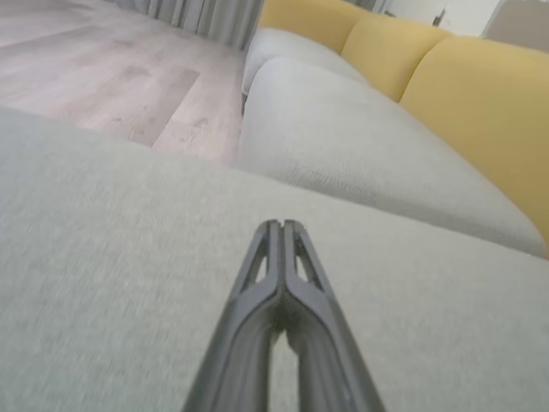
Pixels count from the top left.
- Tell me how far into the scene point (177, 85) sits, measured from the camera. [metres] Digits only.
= 1.86
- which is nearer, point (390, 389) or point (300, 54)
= point (390, 389)
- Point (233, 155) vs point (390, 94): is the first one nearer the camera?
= yes
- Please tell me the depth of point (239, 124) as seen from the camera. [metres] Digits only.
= 1.69
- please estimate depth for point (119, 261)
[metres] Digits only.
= 0.22
